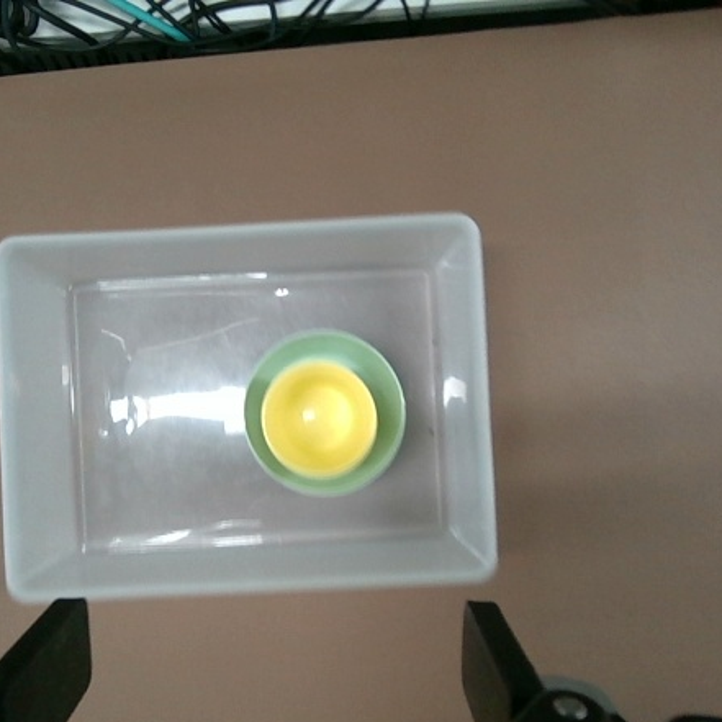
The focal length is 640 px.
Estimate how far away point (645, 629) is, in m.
0.507
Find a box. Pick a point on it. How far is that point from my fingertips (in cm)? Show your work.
Where the fingertips would meet: at (276, 639), depth: about 16.4 cm
Box: at (33, 426), depth: about 44.5 cm
Ahead = object depth - fingertip depth = 44.5 - 16.4 = 28.1 cm
Right of the fingertips: about -18.8 cm
Down from the fingertips: about -4.4 cm
Total distance = sqrt(ahead^2 + right^2 + down^2) = sqrt(28.1^2 + (-18.8)^2 + (-4.4)^2) = 34.1 cm
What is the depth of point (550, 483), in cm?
51.0
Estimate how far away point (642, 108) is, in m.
0.516
